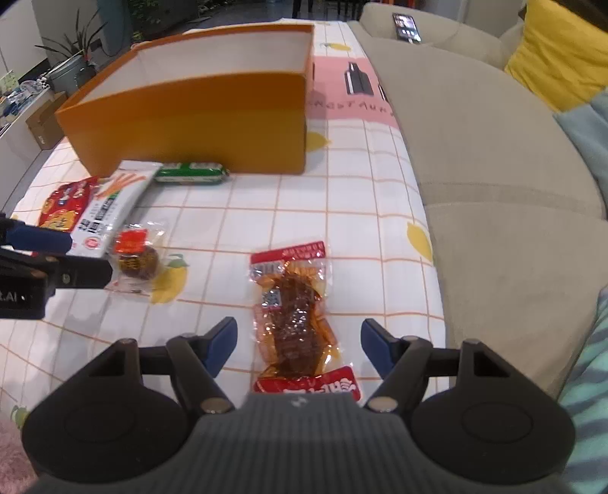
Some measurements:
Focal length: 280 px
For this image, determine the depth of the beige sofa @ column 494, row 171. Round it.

about 32 centimeters

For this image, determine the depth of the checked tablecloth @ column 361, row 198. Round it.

about 27 centimeters

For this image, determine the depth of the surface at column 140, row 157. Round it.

about 27 centimeters

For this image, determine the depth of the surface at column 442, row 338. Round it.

about 20 centimeters

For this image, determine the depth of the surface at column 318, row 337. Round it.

about 13 centimeters

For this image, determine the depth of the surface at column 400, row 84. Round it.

about 44 centimeters

